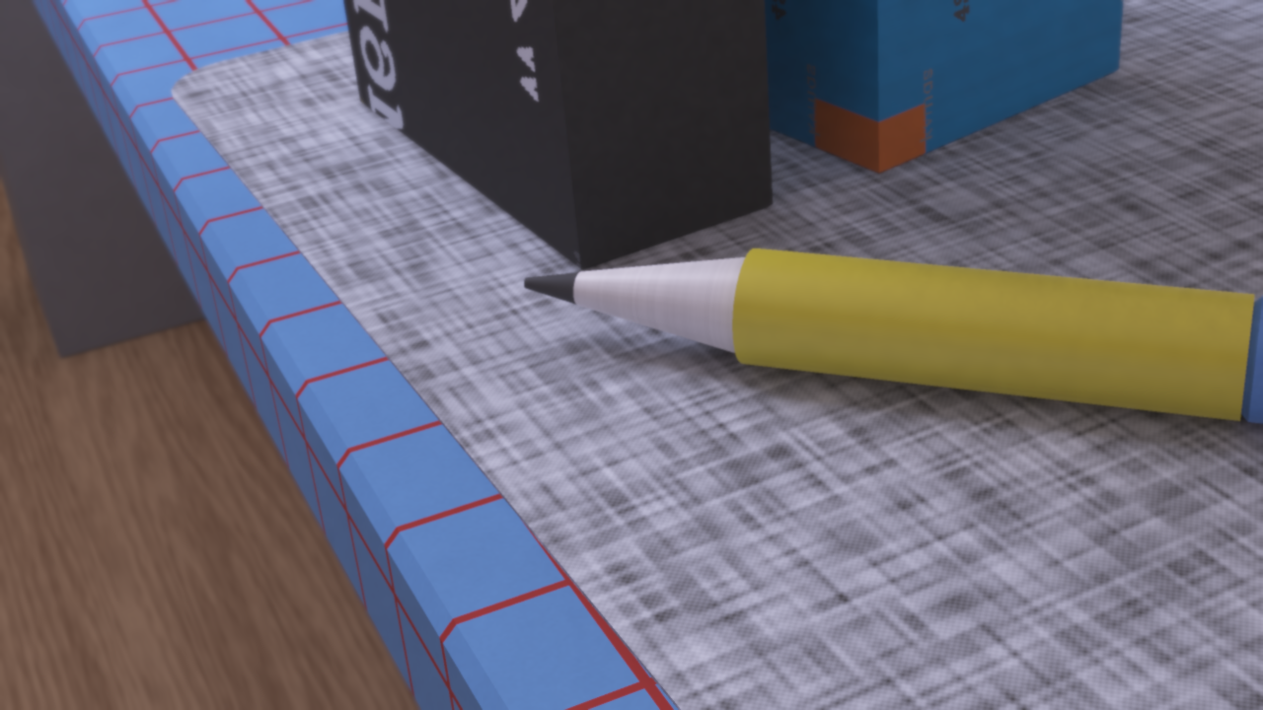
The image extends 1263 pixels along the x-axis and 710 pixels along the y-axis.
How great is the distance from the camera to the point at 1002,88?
0.316 m

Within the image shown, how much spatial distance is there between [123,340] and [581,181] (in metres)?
1.714

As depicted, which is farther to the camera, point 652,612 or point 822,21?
point 822,21

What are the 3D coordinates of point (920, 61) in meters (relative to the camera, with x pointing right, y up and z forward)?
(0.050, 0.050, 0.300)

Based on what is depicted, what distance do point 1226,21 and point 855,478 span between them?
17.9 cm

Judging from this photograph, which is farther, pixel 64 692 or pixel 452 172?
pixel 64 692

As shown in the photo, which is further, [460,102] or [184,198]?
[184,198]

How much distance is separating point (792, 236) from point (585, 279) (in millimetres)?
46

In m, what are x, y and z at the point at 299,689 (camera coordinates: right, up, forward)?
(-0.263, -0.265, 1.385)

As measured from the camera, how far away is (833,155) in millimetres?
314

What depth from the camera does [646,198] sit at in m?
0.283

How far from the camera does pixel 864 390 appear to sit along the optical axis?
0.804 ft

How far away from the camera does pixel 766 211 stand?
29.6cm

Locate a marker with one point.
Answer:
(952, 326)

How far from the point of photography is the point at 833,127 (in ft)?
1.016

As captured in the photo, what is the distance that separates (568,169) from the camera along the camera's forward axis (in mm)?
273

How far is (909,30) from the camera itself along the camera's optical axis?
0.970ft

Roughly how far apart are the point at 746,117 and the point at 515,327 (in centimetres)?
5.4
